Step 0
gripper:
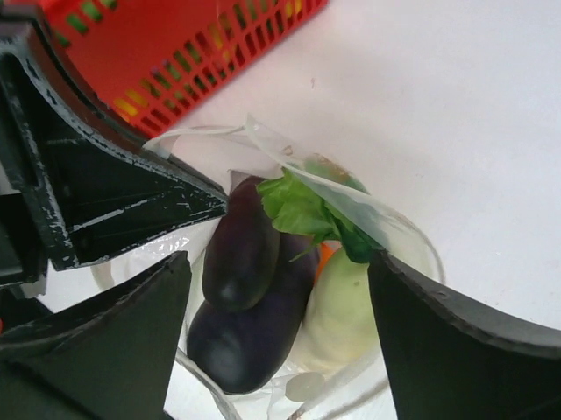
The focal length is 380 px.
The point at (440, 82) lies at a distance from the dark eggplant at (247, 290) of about 34.3cm.
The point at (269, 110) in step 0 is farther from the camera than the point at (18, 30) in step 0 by 33.9cm.
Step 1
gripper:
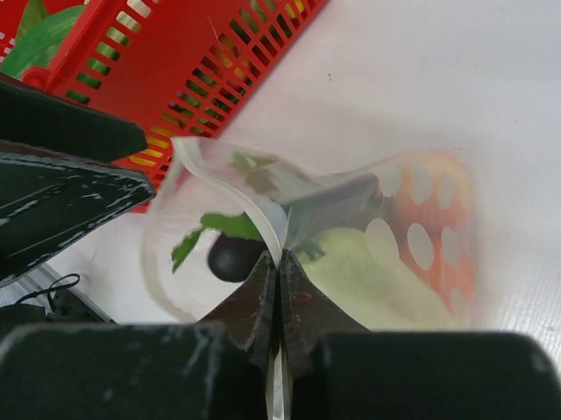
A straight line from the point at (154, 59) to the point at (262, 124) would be 15.7cm long.
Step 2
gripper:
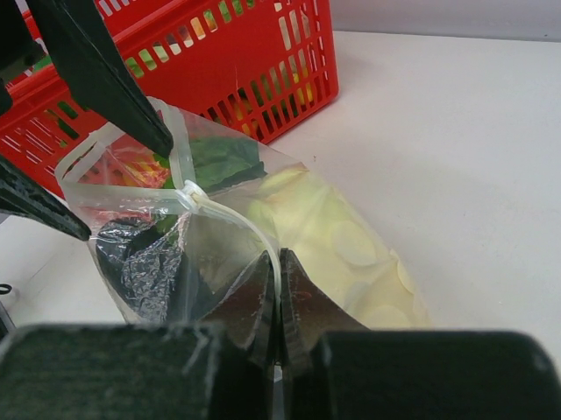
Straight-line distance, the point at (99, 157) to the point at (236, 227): 8.6cm.
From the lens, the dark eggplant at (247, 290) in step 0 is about 20.9cm away.
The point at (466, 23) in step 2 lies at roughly 54.9cm from the camera.
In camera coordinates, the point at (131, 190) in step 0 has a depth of 16.6cm.
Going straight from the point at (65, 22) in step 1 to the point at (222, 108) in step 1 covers 18.3cm.
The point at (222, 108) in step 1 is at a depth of 46.4cm.
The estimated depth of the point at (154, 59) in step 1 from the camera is 35.3cm.
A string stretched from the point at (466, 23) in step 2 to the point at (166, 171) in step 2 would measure 54.8cm.
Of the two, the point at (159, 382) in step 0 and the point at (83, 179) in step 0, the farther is the point at (83, 179) in step 0.
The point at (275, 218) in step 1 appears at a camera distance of 14.9cm.
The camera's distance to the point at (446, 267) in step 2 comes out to 35.4cm.
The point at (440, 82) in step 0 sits 42.0cm from the camera.
